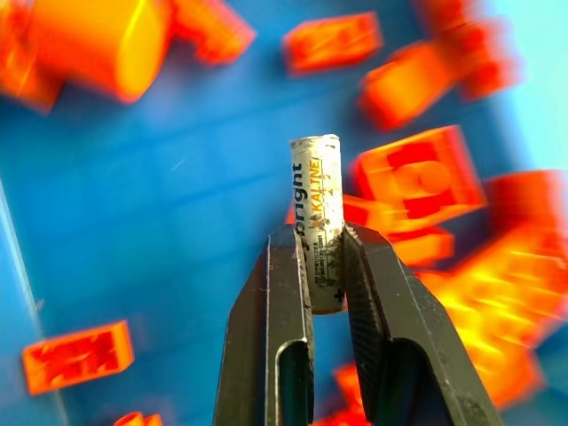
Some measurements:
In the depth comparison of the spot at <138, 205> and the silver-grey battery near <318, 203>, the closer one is the silver-grey battery near <318, 203>.
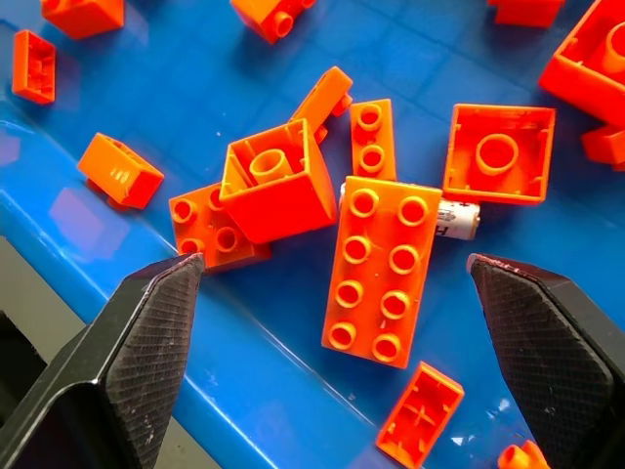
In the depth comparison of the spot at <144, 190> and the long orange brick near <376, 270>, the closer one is the long orange brick near <376, 270>.
